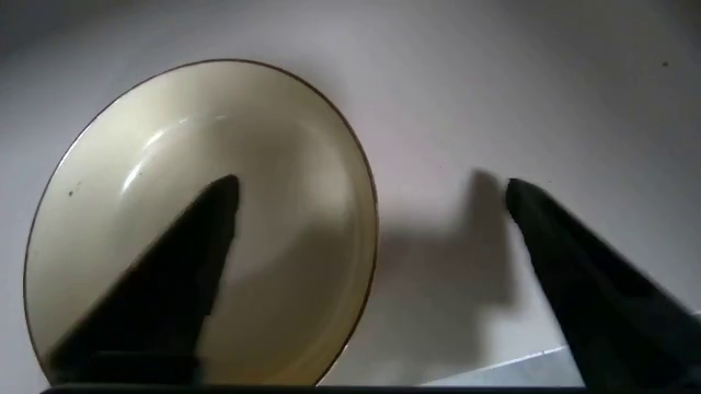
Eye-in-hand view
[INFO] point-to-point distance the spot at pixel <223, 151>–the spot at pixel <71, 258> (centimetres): 9.4
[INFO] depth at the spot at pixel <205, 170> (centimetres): 18.7
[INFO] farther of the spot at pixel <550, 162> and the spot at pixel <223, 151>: spot at pixel <223, 151>
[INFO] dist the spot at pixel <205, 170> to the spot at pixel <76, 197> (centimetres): 7.0
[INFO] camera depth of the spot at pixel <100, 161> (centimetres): 19.2
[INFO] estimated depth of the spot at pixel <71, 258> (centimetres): 18.0
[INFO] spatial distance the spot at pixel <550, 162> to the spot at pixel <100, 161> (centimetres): 22.3
